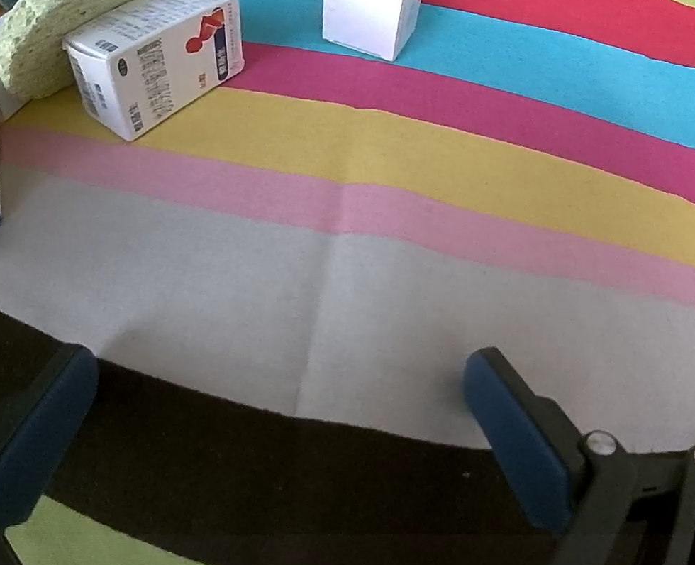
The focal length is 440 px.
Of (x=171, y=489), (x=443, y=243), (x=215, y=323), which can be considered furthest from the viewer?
(x=443, y=243)

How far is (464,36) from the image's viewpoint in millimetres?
198

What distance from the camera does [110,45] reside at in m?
0.114

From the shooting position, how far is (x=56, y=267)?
118mm

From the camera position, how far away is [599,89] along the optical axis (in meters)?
0.195

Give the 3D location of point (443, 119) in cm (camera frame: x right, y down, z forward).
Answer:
(4.1, -6.5, 16.7)

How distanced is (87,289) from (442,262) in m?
0.111

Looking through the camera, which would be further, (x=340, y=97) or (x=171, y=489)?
(x=340, y=97)

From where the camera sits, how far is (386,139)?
0.519 feet

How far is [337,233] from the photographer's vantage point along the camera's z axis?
13.7 centimetres

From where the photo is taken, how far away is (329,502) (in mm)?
100

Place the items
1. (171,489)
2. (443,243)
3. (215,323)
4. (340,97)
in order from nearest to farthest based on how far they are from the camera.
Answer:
(171,489)
(215,323)
(443,243)
(340,97)

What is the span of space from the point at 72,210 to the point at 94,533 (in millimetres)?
106

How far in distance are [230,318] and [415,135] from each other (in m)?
0.098

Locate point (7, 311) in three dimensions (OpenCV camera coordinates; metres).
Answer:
(-0.107, 0.013, 0.108)

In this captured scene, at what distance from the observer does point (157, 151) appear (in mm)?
144

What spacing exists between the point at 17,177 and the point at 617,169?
10.14 inches

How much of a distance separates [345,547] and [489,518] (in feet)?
0.126

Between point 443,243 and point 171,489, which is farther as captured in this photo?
point 443,243

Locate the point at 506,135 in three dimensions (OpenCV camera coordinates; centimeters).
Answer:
(6.8, -5.8, 16.7)

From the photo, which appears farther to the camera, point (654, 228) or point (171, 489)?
point (654, 228)

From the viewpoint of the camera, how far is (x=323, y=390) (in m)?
0.114

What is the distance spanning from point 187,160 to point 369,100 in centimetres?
7.7
